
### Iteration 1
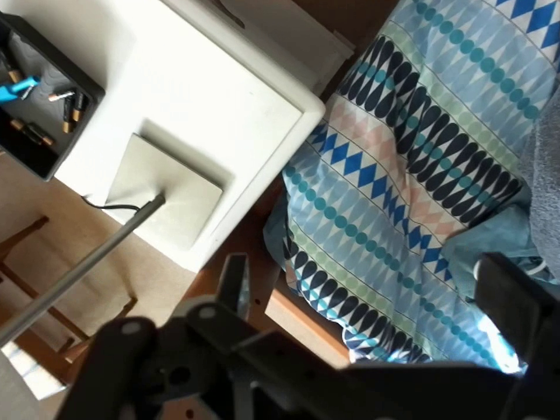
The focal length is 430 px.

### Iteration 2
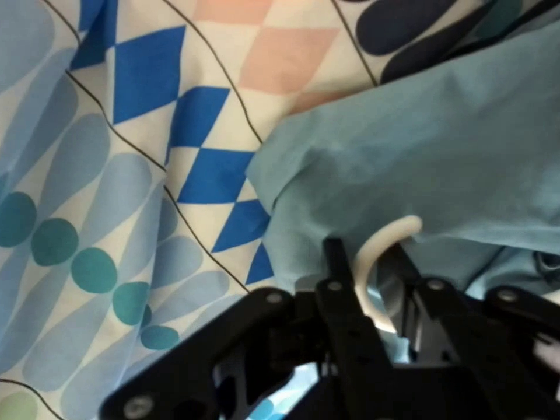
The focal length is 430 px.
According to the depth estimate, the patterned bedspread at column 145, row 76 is 136 mm from the camera.
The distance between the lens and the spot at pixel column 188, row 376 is 90 mm.
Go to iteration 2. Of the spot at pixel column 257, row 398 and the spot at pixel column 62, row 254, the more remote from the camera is the spot at pixel column 62, row 254.
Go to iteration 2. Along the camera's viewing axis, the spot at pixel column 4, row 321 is 144 mm out.
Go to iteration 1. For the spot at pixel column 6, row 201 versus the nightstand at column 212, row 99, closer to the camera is the nightstand at column 212, row 99.
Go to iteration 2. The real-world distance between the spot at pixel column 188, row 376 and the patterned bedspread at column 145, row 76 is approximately 93 mm.
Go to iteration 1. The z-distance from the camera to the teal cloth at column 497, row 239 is 616 mm.
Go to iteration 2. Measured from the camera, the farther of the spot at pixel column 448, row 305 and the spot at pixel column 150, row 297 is the spot at pixel column 150, row 297.
